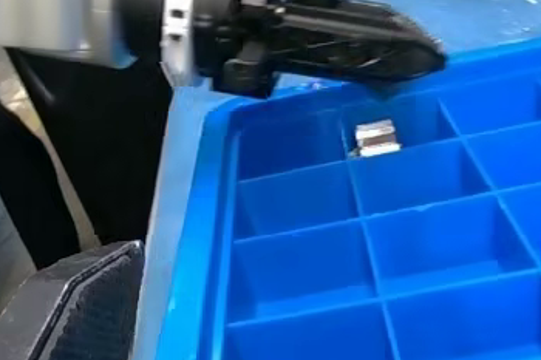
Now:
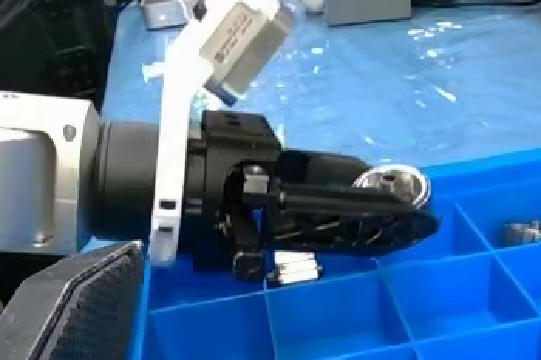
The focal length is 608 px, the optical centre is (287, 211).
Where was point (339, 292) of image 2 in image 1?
[421, 158]
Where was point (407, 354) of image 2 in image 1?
[489, 204]
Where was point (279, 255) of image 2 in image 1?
[360, 129]
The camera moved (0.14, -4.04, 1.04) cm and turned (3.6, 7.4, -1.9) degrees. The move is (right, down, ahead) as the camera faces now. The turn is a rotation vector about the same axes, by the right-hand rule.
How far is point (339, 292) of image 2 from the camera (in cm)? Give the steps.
In image 1: (421, 158)
Lens distortion: small
With the camera's turn undone = (421, 158) rotated by (-3.6, -7.4, 1.9) degrees = (341, 200)
Parallax in y = 200 − 292 = -92 px
Pixels from centre = 200 − 211 = -11 px
Depth = (focal length × move down − pixels from centre × move ahead) ÷ parallax = (608 × (-4.04) − (-11) × 1.04) ÷ (-92) = (-2456.32 − (-11.44)) ÷ (-92) = -2444.88 ÷ (-92) = 26.6 cm
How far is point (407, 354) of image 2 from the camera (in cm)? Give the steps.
In image 1: (489, 204)
Lens distortion: small
With the camera's turn undone = (489, 204) rotated by (-3.6, -7.4, 1.9) degrees = (405, 247)
Parallax in y = 247 − 354 = -107 px
Pixels from centre = 247 − 211 = 36 px
Depth = (focal length × move down − pixels from centre × move ahead) ÷ parallax = (608 × (-4.04) − 36 × 1.04) ÷ (-107) = (-2456.32 − 37.44) ÷ (-107) = -2493.76 ÷ (-107) = 23.3 cm
